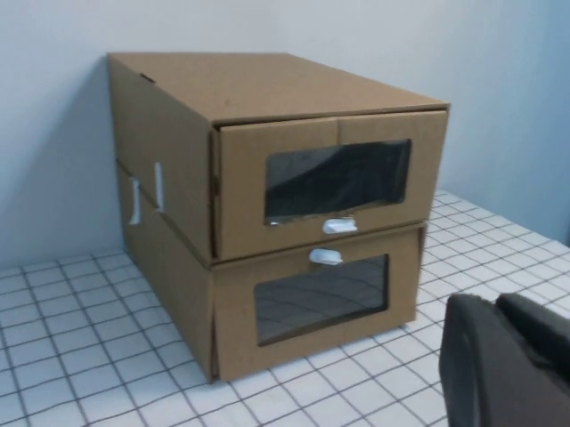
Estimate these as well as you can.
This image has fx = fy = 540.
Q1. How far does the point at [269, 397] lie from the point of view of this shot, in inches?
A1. 20.9 in

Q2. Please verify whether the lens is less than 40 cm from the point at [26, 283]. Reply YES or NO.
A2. NO

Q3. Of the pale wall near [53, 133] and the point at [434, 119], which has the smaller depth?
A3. the point at [434, 119]

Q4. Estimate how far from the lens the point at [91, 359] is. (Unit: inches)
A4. 22.1 in

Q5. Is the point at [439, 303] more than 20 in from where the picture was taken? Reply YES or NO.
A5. YES

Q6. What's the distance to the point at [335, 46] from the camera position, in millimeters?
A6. 813 mm

